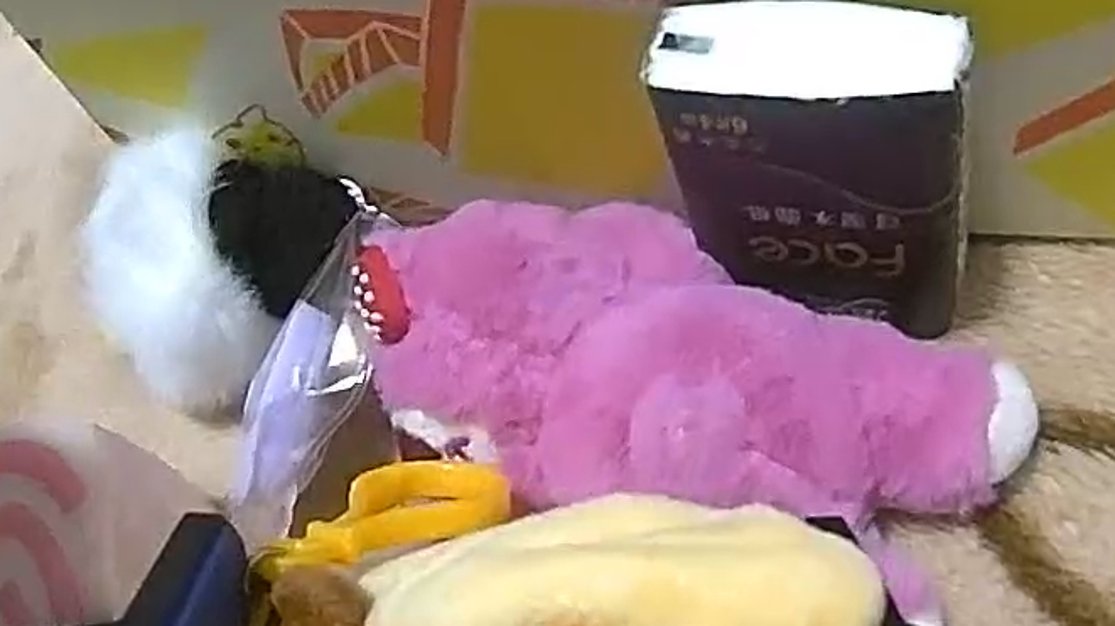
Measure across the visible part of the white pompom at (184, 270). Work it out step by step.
True span ~ 5.3 cm
Opposite edges: (130, 362), (255, 155)
Apparent span = sqrt((255 - 130)**2 + (362 - 155)**2) = 242 px
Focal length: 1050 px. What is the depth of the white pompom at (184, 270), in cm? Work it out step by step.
Depth = focal length * true span / apparent span = 1050 * 5.3 / 242 = 23.0 cm
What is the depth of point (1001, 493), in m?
0.154
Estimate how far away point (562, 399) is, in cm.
15.7
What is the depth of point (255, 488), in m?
0.188
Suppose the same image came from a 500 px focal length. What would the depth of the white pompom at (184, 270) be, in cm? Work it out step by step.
Depth = focal length * true span / apparent span = 500 * 5.3 / 242 = 11.0 cm
